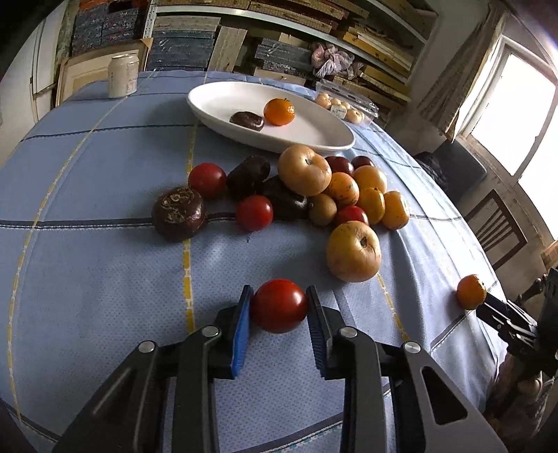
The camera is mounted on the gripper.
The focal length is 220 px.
Operator: Is it more than 11 in from the camera to the dark fruit seen at (246, 121)?
A) Yes B) No
Robot: B)
Operator: So how far away from us is pixel (130, 247) in this picture?
A) 2.3 in B) 10.2 in C) 4.8 in D) 1.1 in
Robot: C)
Operator: how far away is pixel (174, 139) from the red tomato seen at (279, 306)
A) 8.7 in B) 14.7 in
Robot: A)
Operator: For pixel (174, 139) and pixel (108, 290), whose distance to the camera is larger?
A) pixel (108, 290) B) pixel (174, 139)
Robot: B)
Operator: Give me the depth of the red tomato seen at (279, 306).
A) 7.8 in B) 4.1 in
Robot: B)
Operator: Of pixel (447, 310) and pixel (113, 251), which lies nearer to the camera?
A) pixel (113, 251) B) pixel (447, 310)
Robot: A)
Operator: Which has the lower depth value, pixel (235, 182) or pixel (452, 202)?
A) pixel (235, 182) B) pixel (452, 202)
Robot: A)
